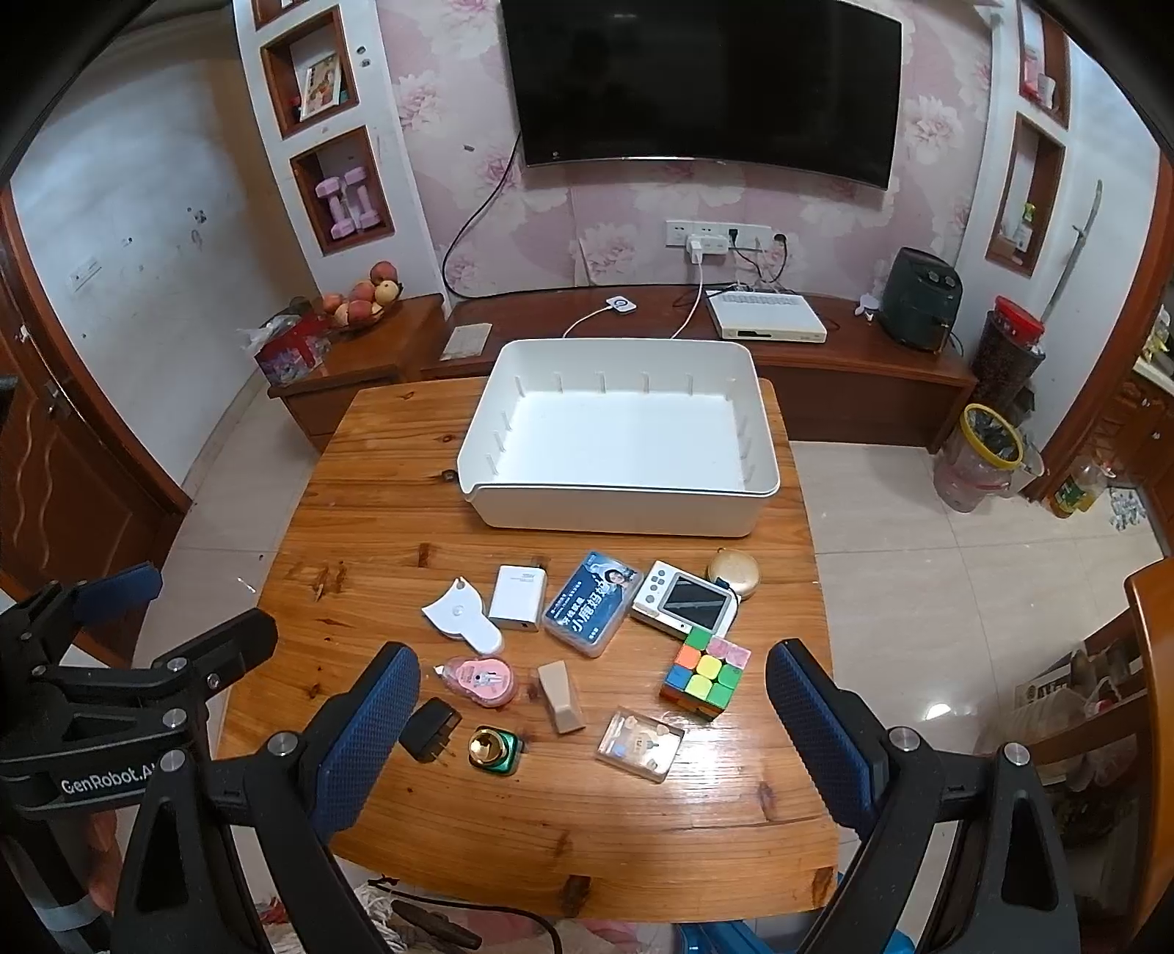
Comparing how far the beige wedge-shaped block @ x=560, y=696 and the fruit bowl are from the camera, the nearer is the beige wedge-shaped block.
The span of the white charger block @ x=519, y=596 from edge to edge is 47mm.
To fit around the blue card box @ x=591, y=604, the fingers should spread 60mm.
In the depth comparison of the white fan-shaped gadget and the wooden table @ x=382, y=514, the closer one is the white fan-shaped gadget.
Of the black plug adapter and the round gold case, the one sitting further away is the round gold case.
Of the two, the white storage bin and the low wooden cabinet, the farther is the low wooden cabinet.
